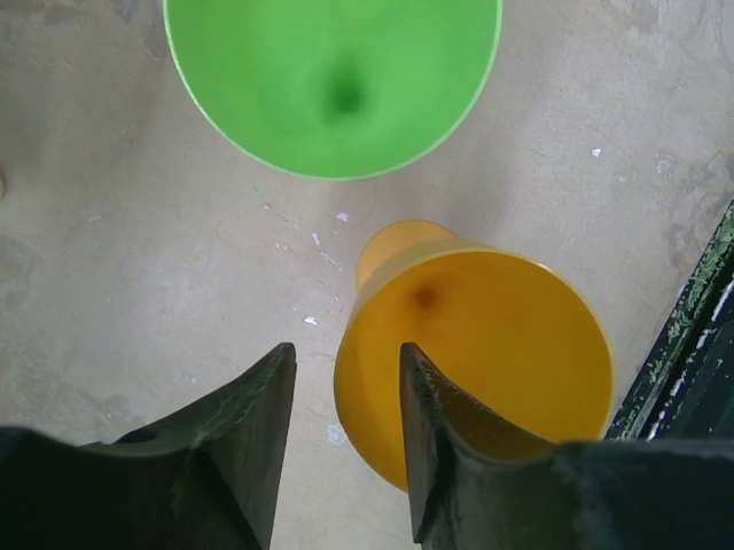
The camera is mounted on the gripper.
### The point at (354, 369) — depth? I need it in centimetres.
Approximately 14.2 cm.

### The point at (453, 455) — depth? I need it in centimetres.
Approximately 6.1 cm.

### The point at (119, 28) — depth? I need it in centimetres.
Approximately 25.9 cm.

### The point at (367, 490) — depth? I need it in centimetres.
Approximately 32.3 cm.

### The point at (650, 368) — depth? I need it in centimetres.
Approximately 31.0 cm.

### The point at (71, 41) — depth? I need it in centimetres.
Approximately 26.0 cm.

